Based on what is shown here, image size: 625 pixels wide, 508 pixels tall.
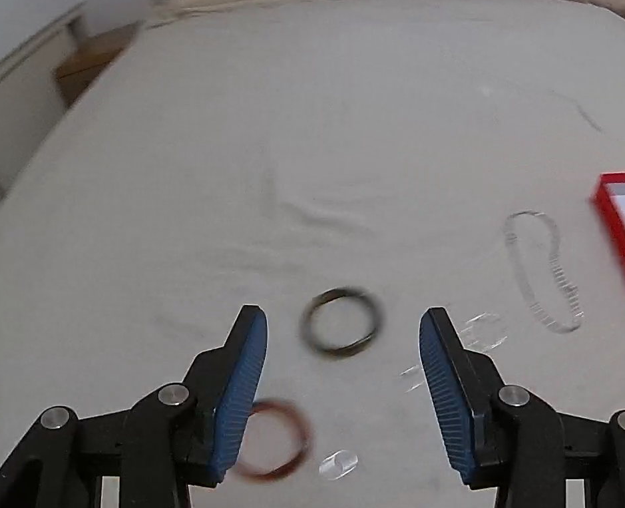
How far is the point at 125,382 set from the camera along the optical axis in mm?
387

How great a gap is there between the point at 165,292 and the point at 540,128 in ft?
1.954

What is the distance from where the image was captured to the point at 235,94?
75.9 centimetres

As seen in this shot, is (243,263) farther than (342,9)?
No

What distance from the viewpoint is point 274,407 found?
0.354 m

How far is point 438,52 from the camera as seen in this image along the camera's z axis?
774 millimetres

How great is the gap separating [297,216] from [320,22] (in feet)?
2.477

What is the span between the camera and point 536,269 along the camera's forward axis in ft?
1.307

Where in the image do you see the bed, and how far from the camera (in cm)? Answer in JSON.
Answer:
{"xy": [333, 130], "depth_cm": 62.0}

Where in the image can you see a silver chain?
(544, 267)

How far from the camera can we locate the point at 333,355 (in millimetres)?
378

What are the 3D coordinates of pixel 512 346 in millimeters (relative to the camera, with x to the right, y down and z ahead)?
(187, 92, 350)

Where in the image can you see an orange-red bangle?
(286, 451)

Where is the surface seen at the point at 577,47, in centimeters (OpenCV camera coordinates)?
(64.8, -49.3, 75.2)

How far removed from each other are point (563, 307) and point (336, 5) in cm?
111.7

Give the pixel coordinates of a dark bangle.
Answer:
(344, 324)

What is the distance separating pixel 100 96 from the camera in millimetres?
909

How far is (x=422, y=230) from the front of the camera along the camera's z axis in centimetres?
46.0

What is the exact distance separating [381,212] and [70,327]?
416 mm

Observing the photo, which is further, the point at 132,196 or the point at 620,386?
the point at 132,196
